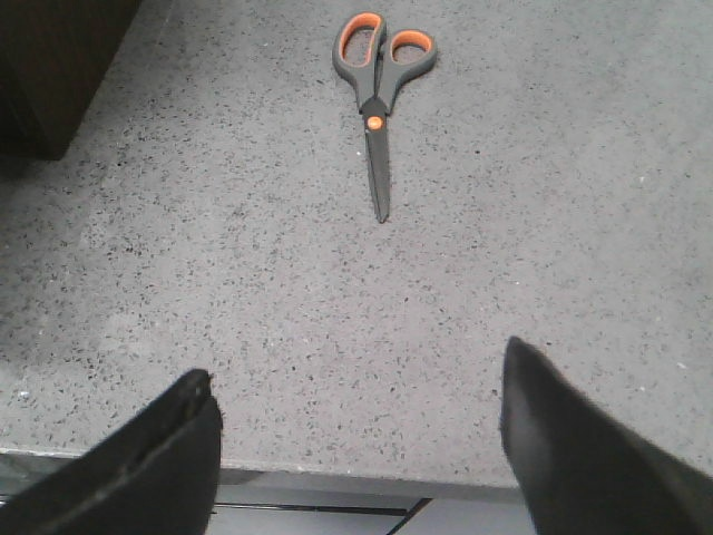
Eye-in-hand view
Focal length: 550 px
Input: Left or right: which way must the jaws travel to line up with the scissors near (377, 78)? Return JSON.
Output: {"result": "right"}
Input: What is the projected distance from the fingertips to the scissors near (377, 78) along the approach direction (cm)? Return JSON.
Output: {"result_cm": 32.7}
